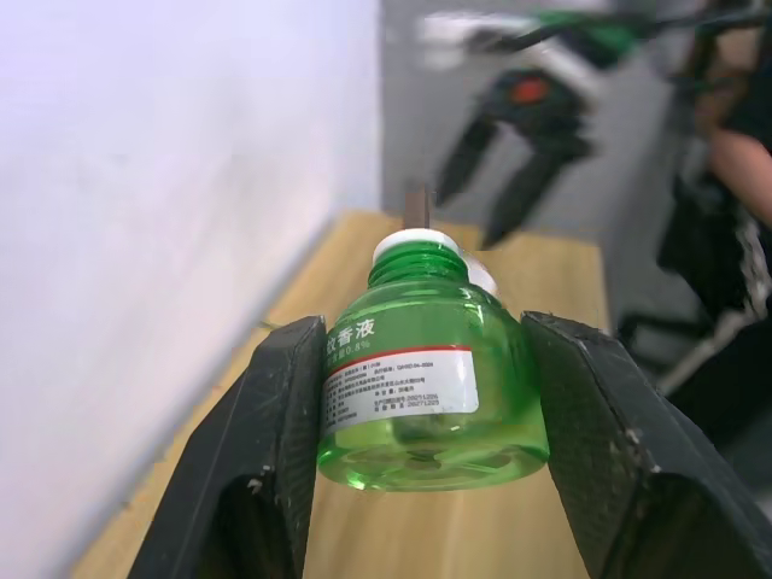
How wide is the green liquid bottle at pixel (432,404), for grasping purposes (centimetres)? I'd put it at 3.8 cm.
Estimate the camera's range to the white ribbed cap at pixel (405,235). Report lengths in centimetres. About 10.4 cm.
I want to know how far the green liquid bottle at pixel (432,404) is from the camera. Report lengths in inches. Its depth is about 2.9 in.
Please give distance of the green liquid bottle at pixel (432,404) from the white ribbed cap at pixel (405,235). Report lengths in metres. It comes to 0.042 m.
